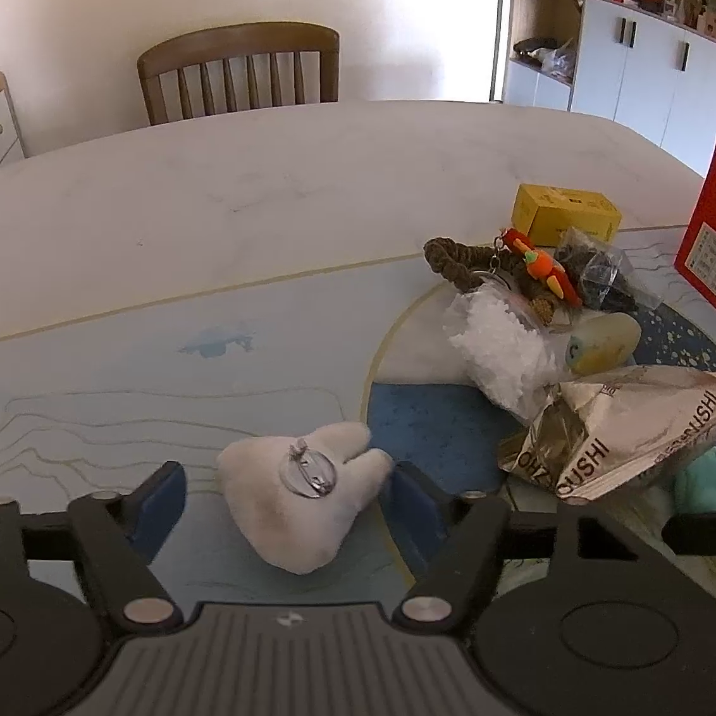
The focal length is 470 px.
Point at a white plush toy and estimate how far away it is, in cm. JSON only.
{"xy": [307, 506], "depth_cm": 12.9}
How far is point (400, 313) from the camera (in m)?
0.226
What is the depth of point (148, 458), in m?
0.174
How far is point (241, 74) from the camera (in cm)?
93.3
